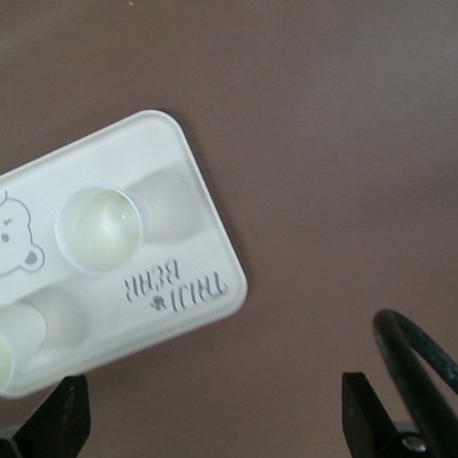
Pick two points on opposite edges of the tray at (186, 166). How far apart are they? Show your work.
Actual size ≈ 22.2 cm
Edge pixels: (22, 167), (106, 363)
Size in the image = √((106 - 22)² + (363 - 167)²) = 213 px
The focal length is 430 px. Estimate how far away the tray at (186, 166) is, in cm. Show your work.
Distance from the camera = focal length · actual size / size in the image = 430 · 22.2 / 213 = 44.8 cm
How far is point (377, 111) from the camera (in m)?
0.415
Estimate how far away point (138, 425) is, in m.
0.464
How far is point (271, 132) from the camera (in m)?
0.422
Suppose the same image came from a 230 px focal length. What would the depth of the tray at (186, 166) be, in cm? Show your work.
Distance from the camera = focal length · actual size / size in the image = 230 · 22.2 / 213 = 24.0 cm
